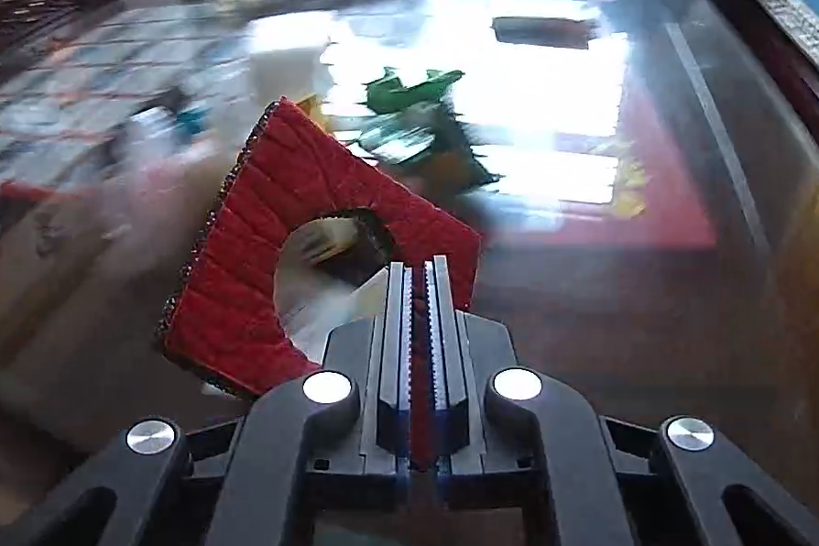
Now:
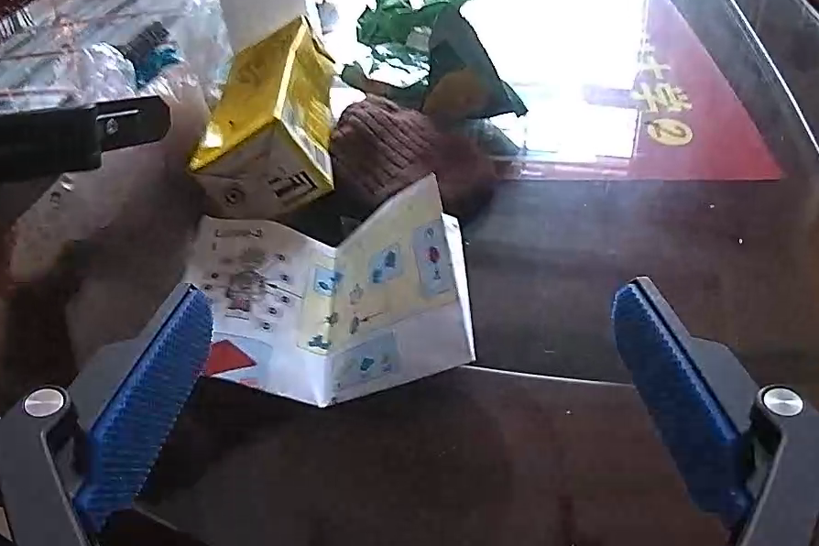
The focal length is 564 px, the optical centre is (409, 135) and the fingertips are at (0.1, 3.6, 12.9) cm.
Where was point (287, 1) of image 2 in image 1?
[301, 81]
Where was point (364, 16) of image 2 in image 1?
[364, 90]
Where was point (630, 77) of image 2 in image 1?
[599, 153]
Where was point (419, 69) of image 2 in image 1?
[410, 146]
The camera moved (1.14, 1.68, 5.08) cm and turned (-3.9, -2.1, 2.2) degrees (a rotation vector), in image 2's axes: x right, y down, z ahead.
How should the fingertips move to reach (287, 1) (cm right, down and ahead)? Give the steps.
In image 1: (301, 81)
Lens distortion: too large to triangulate
Estimated depth ≈ 29.4 cm
Right of the camera ≈ -6.6 cm
Down from the camera ≈ -7.3 cm
From the fingertips = (right, down, depth) - fingertips = (-6.6, -7.3, 29.4) - (0.1, 3.6, 12.9) = (-6.7, -10.9, 16.5) cm
Between the fingers? no
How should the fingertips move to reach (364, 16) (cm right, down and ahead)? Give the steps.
In image 1: (364, 90)
Lens distortion: small
With the camera's turn undone = (364, 90) rotated by (3.9, 2.1, -2.2) degrees = (382, 53)
Parallax in y = 53 - 16 = 37 px
Pixels from centre = 53 - 135 = -82 px
Depth = (focal length * move down - pixels from centre * move ahead) / parallax = (564 * 1.68 - (-82) * 5.08) / 37 = (947.52 - (-416.56)) / 37 = 1364.08 / 37 = 36.9 cm
Right of the camera ≈ -3.0 cm
Down from the camera ≈ -7.9 cm
From the fingertips = (right, down, depth) - fingertips = (-3.0, -7.9, 36.9) - (0.1, 3.6, 12.9) = (-3.1, -11.5, 24.0) cm
Between the fingers? no
